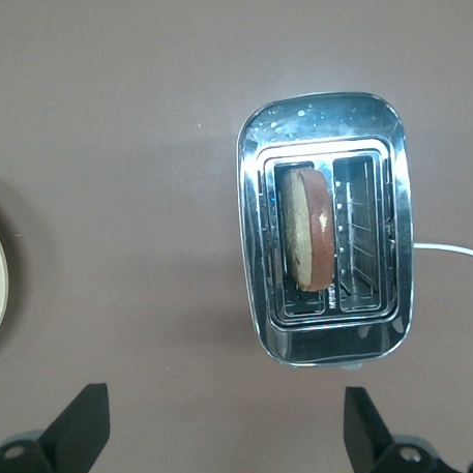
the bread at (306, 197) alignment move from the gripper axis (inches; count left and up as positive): [-2.0, 3.3]
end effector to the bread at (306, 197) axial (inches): 6.2
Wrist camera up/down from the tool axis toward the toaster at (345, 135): up
